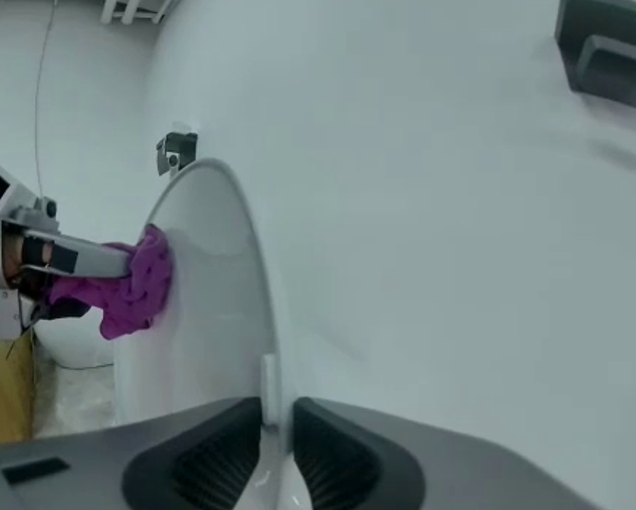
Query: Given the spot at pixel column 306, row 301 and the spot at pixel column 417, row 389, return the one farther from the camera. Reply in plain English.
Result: The spot at pixel column 306, row 301, it's more distant.
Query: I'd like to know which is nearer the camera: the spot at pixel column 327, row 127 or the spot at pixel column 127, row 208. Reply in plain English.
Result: The spot at pixel column 327, row 127 is nearer.
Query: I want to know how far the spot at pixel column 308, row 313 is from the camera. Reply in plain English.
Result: Somewhere near 43.8 cm.
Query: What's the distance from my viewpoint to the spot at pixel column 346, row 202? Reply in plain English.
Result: Depth: 38.8 cm.
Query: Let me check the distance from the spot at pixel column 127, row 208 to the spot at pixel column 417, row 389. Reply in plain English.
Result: That's roughly 191.3 cm.
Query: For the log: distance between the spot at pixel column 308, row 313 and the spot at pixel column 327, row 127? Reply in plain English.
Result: My estimate is 36.0 cm.
